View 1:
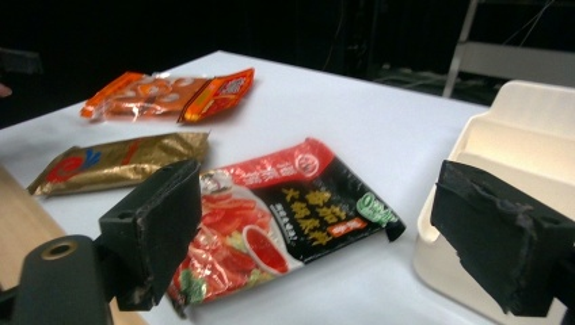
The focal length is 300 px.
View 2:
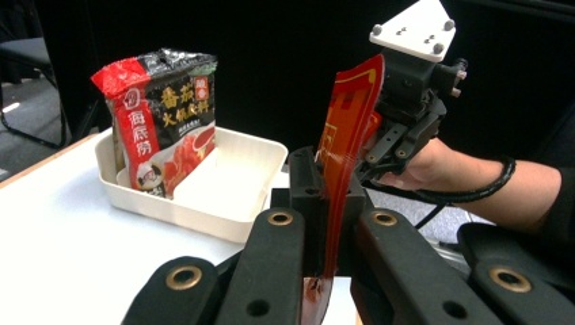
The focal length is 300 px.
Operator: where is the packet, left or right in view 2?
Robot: left
